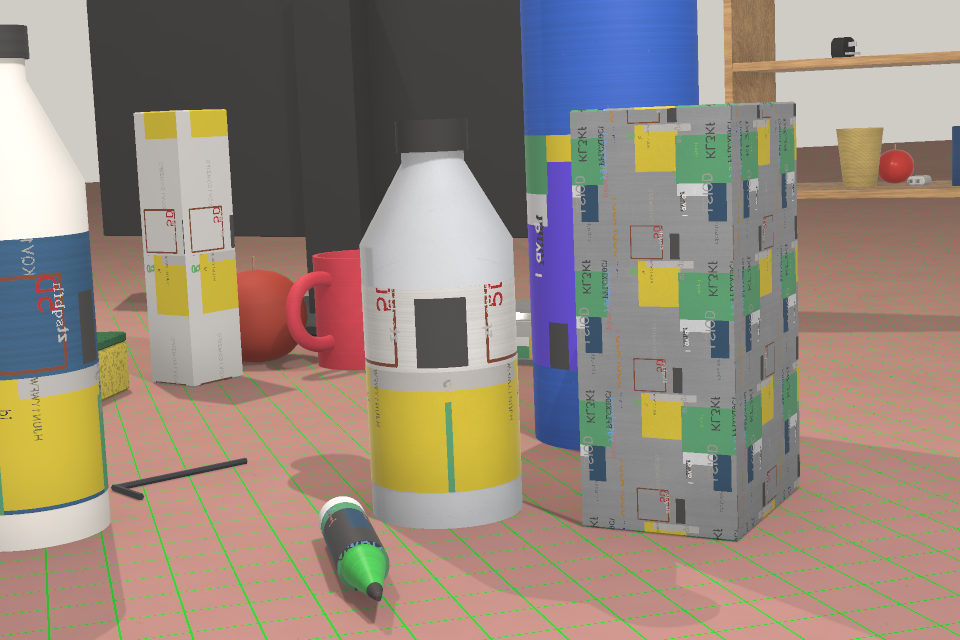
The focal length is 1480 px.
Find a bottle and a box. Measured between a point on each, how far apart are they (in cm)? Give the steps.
Bottle: at (440, 341), depth ~ 58.9 cm
Box: at (188, 246), depth ~ 94.4 cm
Offset across the image ~ 17.9 cm
Depth offset = 94.4 - 58.9 = 35.5 cm
Distance = sqrt(offset across the image**2 + depth offset**2) = sqrt(17.9**2 + 35.5**2) = 39.8 cm
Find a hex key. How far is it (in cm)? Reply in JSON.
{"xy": [170, 476], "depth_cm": 70.2}
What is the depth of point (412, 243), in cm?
58.6
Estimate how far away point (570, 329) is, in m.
0.72
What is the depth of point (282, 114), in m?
1.24
